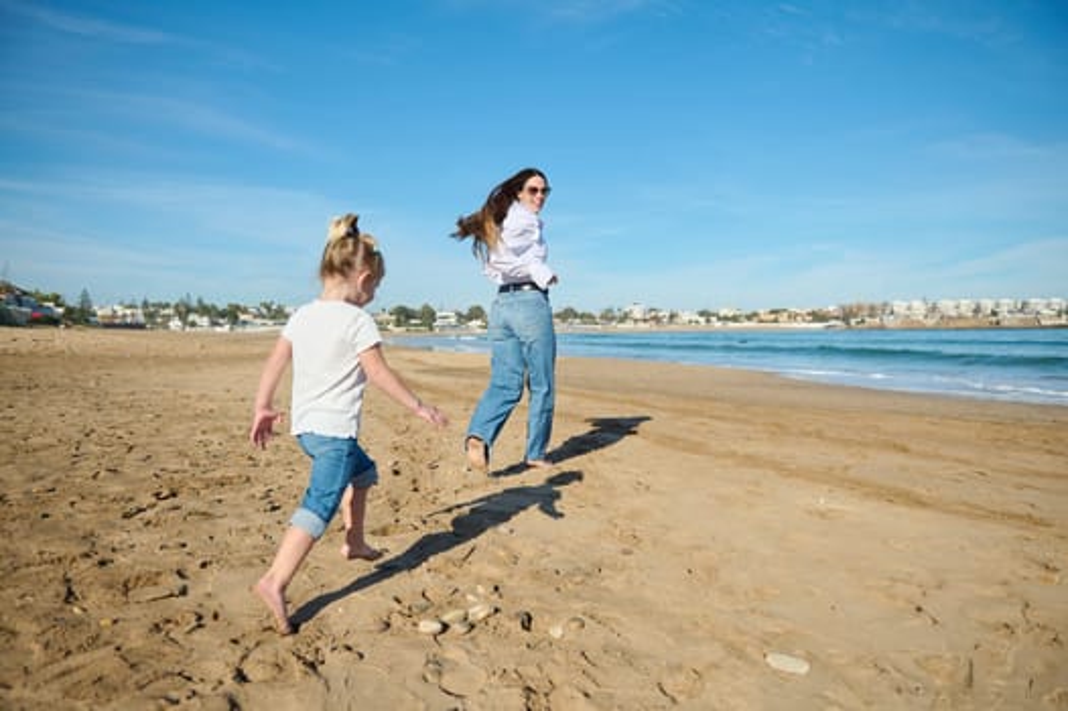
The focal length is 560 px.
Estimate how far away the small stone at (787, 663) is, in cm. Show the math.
Edges: (764, 658), (810, 669)
Actual size ~ 16.1 cm
Size in pixels = sqrt((810 - 764)**2 + (669 - 658)**2) = 47 px
Depth = focal length * actual size / size in pixels = 560 * 16.1 / 47 = 191.8 cm
